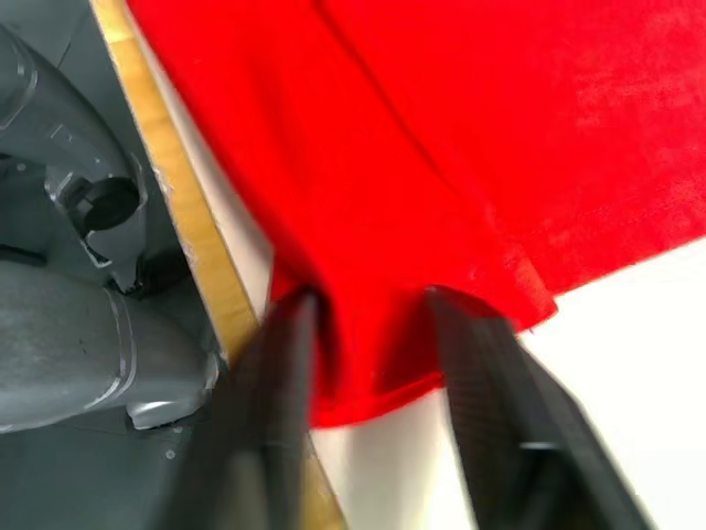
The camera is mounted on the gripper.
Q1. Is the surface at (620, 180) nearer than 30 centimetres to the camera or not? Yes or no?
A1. yes

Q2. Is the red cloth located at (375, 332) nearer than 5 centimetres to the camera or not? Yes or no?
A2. no

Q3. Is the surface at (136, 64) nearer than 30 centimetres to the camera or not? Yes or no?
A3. yes

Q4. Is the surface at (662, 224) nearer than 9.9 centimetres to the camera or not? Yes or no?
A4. no

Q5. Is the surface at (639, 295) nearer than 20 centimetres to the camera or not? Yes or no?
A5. yes

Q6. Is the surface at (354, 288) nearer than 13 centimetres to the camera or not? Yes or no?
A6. yes

